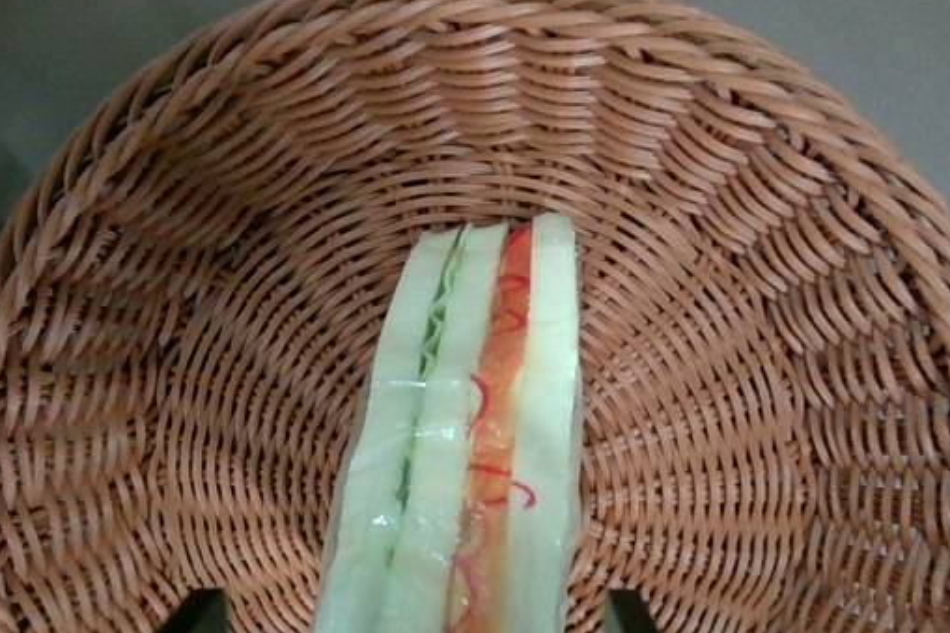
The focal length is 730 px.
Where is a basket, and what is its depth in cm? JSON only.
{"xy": [769, 292], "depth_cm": 21.6}
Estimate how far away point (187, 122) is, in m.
0.186
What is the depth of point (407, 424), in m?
0.164
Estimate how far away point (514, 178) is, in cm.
21.6
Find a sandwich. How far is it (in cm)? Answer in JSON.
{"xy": [461, 516], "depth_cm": 14.8}
